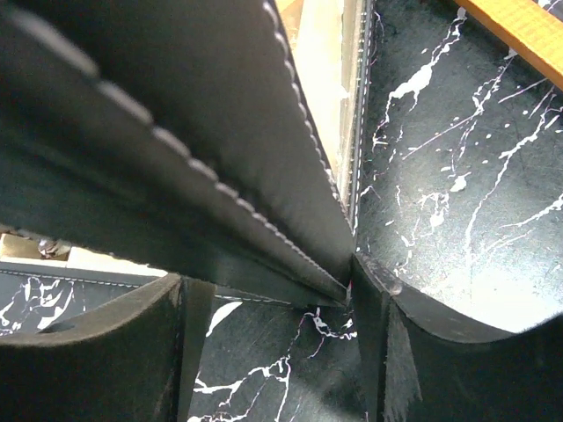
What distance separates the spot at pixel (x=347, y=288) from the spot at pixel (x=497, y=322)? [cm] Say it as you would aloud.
Eight centimetres.
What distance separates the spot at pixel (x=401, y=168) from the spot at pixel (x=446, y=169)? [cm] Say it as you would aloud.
Two centimetres.
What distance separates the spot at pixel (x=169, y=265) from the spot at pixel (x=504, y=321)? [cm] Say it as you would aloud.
Sixteen centimetres.
